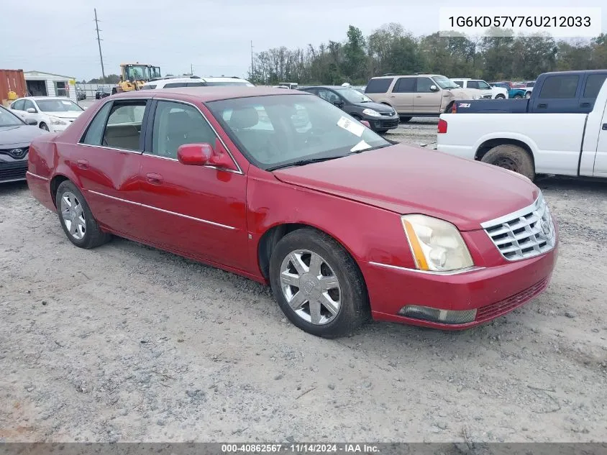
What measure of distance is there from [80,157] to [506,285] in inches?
163

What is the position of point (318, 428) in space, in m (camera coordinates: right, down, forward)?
(0.08, 1.03, 2.62)

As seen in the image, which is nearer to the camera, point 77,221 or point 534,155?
point 77,221

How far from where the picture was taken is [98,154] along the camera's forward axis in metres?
4.88

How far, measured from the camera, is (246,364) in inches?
126

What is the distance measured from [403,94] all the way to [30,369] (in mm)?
18087

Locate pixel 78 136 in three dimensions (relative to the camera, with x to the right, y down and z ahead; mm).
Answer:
(-2302, -933, 5197)

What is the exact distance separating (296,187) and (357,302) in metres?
0.86

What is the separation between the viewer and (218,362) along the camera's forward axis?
323 cm

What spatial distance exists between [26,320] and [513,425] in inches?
136

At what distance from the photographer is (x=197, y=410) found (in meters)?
2.79

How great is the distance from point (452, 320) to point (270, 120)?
2.16 m

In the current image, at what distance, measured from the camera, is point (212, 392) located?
2926mm

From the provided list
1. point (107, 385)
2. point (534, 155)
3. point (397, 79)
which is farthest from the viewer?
point (397, 79)

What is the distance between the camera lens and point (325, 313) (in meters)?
3.43

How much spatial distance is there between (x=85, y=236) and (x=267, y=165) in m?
2.65

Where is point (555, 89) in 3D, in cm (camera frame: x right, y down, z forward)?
(393, -215, 792)

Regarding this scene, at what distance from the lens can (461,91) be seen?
19292mm

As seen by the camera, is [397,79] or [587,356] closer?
[587,356]

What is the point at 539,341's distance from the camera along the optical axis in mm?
3329

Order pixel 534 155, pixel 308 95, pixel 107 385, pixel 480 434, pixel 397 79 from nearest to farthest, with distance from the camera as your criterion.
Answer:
pixel 480 434, pixel 107 385, pixel 308 95, pixel 534 155, pixel 397 79

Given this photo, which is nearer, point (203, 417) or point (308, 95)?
point (203, 417)

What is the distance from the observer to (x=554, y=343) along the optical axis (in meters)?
3.28
